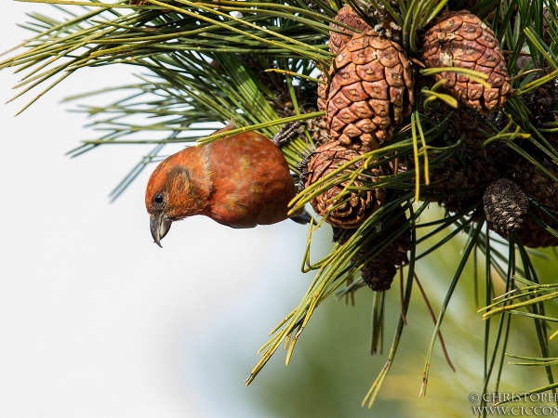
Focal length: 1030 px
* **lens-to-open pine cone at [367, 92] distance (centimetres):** 45.8
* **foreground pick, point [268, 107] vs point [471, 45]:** point [471, 45]
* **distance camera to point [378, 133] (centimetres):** 46.3
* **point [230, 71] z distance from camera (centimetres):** 60.0
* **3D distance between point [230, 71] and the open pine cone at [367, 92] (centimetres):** 16.0
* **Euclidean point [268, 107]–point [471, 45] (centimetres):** 17.0
